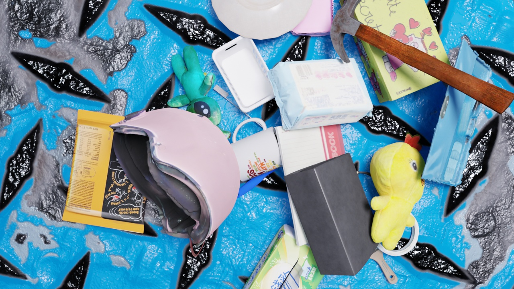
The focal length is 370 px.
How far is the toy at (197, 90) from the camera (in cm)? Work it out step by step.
Edge pixels: (187, 46), (217, 125)
Real span: about 16.0 cm
Apparent span = sqrt((217 - 187)^2 + (125 - 46)^2) = 85 px
Distance from the camera = focal length * real span / apparent span = 370 * 16.0 / 85 = 69.6 cm
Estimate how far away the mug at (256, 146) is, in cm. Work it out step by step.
Edge pixels: (248, 119), (262, 173)
Real span: about 10.5 cm
Apparent span = sqrt((262 - 248)^2 + (173 - 119)^2) = 56 px
Distance from the camera = focal length * real span / apparent span = 370 * 10.5 / 56 = 69.4 cm
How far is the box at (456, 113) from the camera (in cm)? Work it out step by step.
Edge pixels: (477, 54), (439, 183)
Real span: about 23.4 cm
Apparent span = sqrt((477 - 439)^2 + (183 - 54)^2) = 134 px
Distance from the camera = focal length * real span / apparent span = 370 * 23.4 / 134 = 64.6 cm
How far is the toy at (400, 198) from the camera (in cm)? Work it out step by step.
Edge pixels: (393, 143), (394, 248)
Real span: about 18.7 cm
Apparent span = sqrt((394 - 393)^2 + (248 - 143)^2) = 105 px
Distance from the camera = focal length * real span / apparent span = 370 * 18.7 / 105 = 65.9 cm
